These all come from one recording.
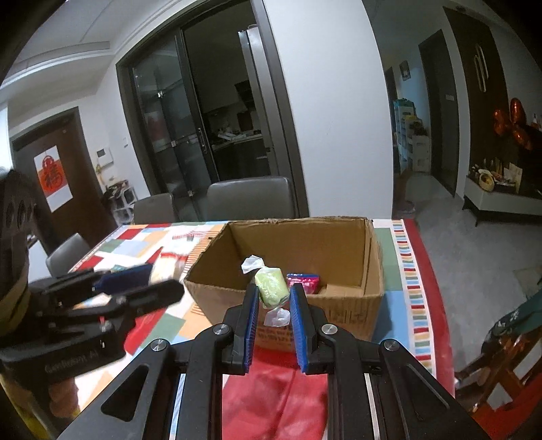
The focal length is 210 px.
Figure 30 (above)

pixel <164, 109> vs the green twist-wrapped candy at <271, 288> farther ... pixel <164, 109>
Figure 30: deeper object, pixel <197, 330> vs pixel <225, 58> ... pixel <225, 58>
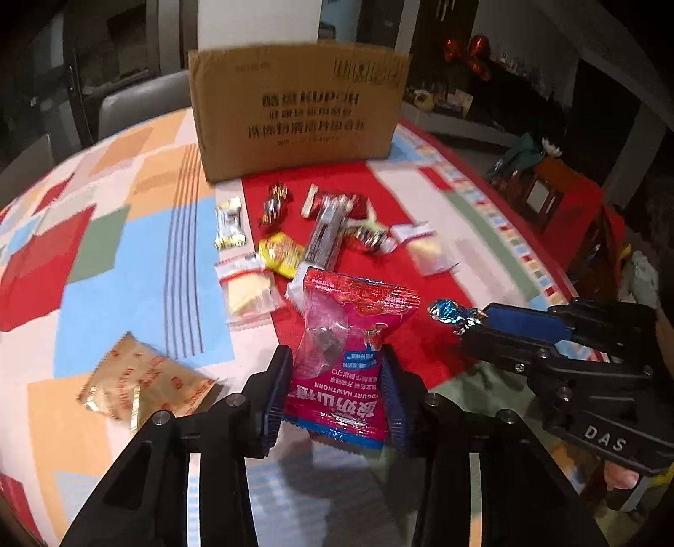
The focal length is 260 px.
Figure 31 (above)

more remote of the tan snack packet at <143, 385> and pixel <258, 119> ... pixel <258, 119>
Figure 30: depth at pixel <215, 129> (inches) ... 144.8
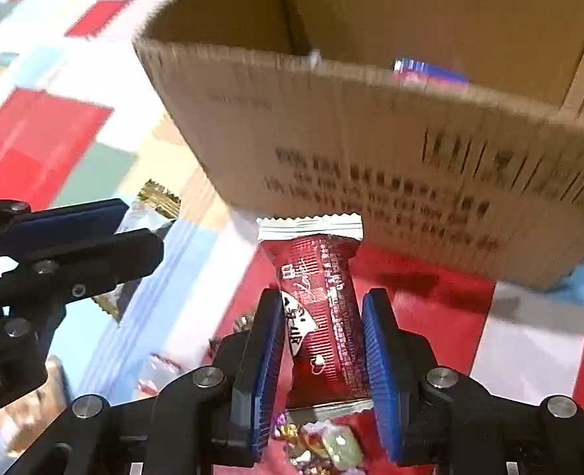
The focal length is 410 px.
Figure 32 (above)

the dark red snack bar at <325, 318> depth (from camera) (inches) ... 4.6
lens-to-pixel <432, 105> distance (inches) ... 4.8
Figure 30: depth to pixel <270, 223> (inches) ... 13.1
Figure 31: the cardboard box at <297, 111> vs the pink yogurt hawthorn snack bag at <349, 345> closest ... pink yogurt hawthorn snack bag
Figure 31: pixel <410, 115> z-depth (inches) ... 74.9
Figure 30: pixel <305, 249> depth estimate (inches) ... 13.5
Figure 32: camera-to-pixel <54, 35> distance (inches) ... 19.9
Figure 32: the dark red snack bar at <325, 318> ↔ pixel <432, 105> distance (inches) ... 3.0
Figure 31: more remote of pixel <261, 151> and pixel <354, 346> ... pixel <261, 151>
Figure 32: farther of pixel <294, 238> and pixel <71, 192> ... pixel <71, 192>
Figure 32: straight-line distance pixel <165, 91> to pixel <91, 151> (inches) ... 8.8
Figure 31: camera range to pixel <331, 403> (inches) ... 4.0
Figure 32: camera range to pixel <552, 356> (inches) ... 8.2
